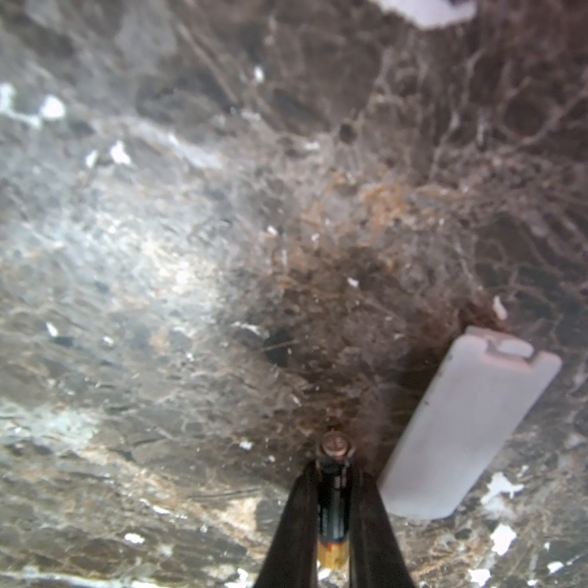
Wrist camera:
(1) How much should the claw move across and up or down to aim at the small white battery cover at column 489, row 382 (cm)? Return JSON. Positive means right and down.
Solution: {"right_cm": 3.6, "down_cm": -4.0}
